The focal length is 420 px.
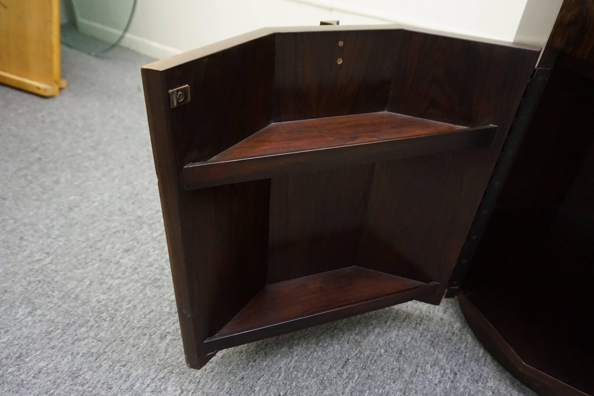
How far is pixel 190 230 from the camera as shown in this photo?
633 mm

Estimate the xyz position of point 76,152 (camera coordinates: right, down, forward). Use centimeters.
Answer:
(-79, -16, 154)

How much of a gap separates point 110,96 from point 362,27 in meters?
1.54

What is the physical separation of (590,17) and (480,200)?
1.16 ft

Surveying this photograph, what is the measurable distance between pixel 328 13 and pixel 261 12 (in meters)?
0.33

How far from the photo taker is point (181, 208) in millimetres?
594

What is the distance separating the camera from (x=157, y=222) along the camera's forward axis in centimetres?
128

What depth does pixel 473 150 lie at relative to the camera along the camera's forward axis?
789 millimetres

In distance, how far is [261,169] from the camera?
611 mm

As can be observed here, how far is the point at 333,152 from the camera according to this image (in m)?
0.64

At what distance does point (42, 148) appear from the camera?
1.54 meters

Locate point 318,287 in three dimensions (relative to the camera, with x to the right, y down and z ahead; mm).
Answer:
(46, 193, 910)

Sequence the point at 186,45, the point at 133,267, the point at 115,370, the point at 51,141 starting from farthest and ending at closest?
the point at 186,45
the point at 51,141
the point at 133,267
the point at 115,370

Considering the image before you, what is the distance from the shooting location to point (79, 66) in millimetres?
2103

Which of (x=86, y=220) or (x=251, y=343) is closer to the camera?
(x=251, y=343)

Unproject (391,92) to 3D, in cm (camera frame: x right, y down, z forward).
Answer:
(17, -19, 77)

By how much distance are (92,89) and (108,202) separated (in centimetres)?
84

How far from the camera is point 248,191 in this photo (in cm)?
73

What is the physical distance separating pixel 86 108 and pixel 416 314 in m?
1.54

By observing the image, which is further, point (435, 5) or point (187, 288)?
point (435, 5)

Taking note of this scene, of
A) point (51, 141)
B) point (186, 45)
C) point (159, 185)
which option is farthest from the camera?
point (186, 45)

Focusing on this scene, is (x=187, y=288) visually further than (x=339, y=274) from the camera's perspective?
No

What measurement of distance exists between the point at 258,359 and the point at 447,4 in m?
1.10
